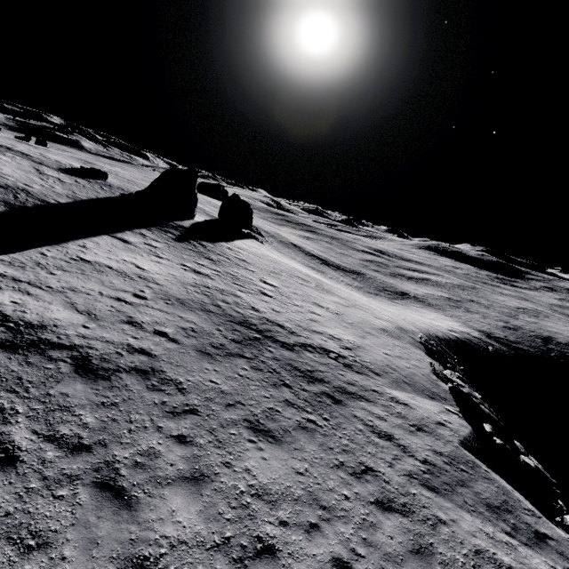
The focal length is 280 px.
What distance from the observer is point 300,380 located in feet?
40.2

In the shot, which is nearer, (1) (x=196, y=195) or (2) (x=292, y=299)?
(2) (x=292, y=299)

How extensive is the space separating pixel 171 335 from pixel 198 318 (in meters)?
2.22

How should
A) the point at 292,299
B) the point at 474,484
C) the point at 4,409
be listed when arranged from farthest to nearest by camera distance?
the point at 292,299 > the point at 474,484 > the point at 4,409

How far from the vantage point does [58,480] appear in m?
5.98

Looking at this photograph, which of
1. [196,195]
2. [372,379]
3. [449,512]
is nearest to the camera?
[449,512]

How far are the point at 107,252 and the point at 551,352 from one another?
81.0 metres

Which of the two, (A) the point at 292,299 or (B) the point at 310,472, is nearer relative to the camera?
(B) the point at 310,472

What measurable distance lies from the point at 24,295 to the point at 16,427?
6919 mm

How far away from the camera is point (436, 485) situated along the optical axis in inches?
364

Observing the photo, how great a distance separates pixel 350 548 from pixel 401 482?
3067mm

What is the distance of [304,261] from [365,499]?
189 feet

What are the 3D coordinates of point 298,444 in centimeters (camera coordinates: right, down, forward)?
(44, 507, 903)

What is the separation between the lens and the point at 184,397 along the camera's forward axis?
9.23 meters

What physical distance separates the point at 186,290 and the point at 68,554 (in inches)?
496

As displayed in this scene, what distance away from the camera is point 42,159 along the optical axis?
36.2 m

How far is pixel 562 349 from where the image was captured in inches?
2448

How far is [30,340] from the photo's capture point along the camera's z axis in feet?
30.3

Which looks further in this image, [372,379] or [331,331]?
[331,331]

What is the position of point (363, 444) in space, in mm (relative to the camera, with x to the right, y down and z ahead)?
(2740, 5588, 9906)

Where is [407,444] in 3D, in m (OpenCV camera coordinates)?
(4.60, 5.99, 10.62)

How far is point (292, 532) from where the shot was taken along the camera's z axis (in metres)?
6.59

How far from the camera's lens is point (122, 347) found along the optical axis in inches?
410
